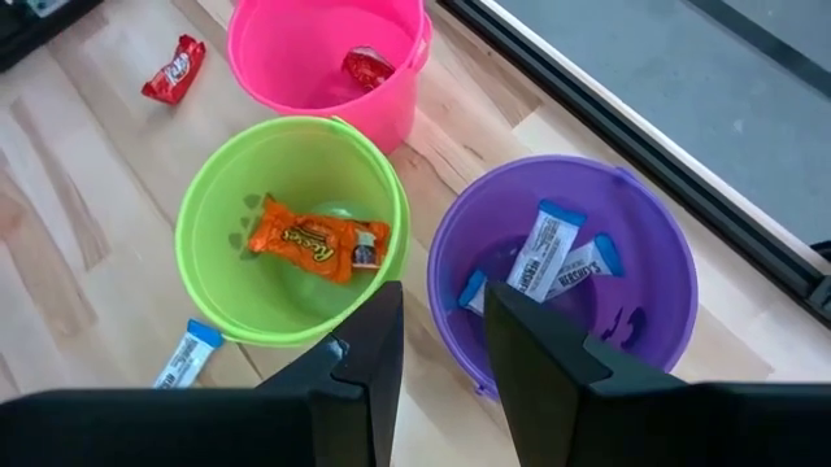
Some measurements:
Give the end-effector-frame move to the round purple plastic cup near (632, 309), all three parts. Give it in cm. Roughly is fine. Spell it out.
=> Right by fourteen centimetres, down by nine centimetres, forward by fifteen centimetres.
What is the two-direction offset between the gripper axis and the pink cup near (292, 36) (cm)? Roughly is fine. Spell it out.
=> Left by twelve centimetres, up by nine centimetres.
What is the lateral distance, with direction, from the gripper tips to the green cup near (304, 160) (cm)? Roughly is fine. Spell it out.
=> Left by nine centimetres.
